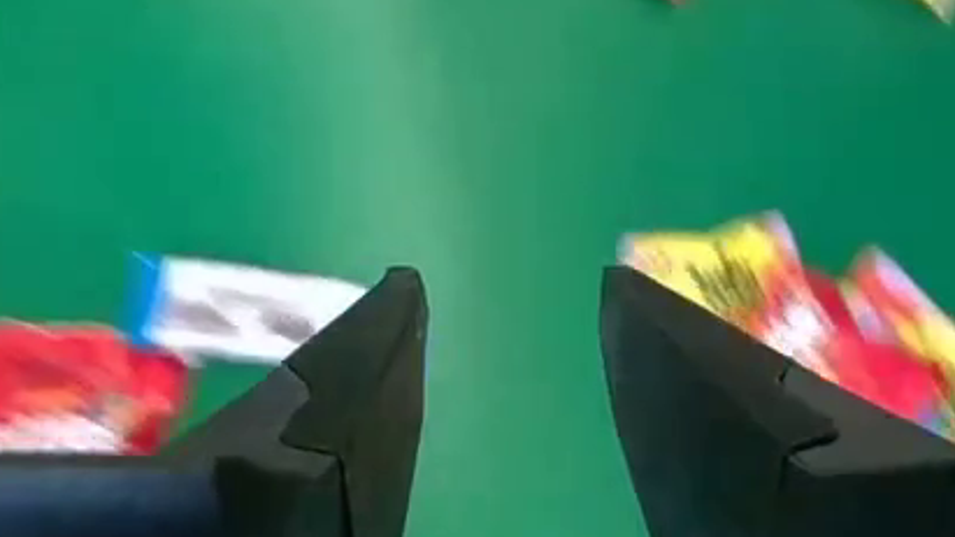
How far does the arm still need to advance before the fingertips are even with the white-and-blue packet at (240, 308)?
Roughly 0.133 meters.
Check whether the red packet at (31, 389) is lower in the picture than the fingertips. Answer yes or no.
Yes.
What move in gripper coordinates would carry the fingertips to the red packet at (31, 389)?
0.147 meters left, 0.093 meters down, 0.107 meters forward.
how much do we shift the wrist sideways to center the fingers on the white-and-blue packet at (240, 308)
0.085 meters left.
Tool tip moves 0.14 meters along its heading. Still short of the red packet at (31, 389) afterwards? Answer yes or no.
No.
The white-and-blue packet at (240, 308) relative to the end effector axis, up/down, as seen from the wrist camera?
0.078 meters down.
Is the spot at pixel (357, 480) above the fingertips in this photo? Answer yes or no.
No.
